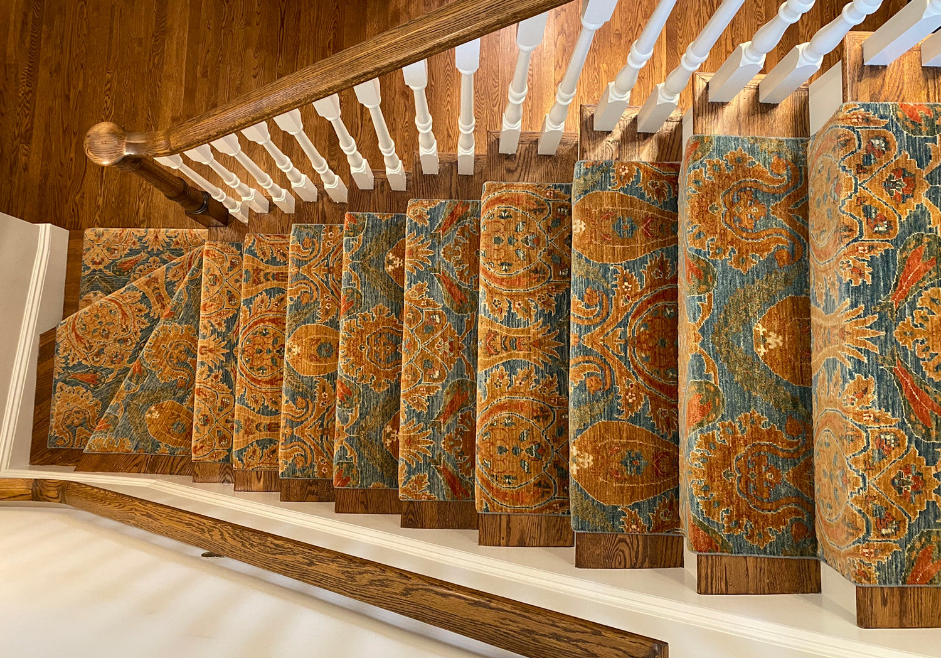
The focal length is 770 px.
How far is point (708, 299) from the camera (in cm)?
184.5
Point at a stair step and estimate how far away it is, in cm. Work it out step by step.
Location: (625, 356)
Edges: (625, 164), (625, 565)
Size in the image = 565 - 164 = 401 px
Real size ≈ 107.1 cm
Distance = focal length · real size / size in the image = 770 · 107.1 / 401 = 205.7 cm
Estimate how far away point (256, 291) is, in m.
3.060
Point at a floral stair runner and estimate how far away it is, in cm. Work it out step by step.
Location: (743, 347)
Edges: (736, 137), (751, 554)
Size in the image = √((751 - 736)² + (554 - 137)²) = 417 px
Real size ≈ 100.0 cm
Distance = focal length · real size / size in the image = 770 · 100.0 / 417 = 184.7 cm
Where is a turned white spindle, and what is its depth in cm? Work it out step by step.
Location: (519, 82)
Edges: (505, 152), (534, 16)
Size in the image = √((534 - 505)² + (152 - 16)²) = 139 px
Real size ≈ 37.3 cm
Distance = focal length · real size / size in the image = 770 · 37.3 / 139 = 206.6 cm
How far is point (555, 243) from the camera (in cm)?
232.4
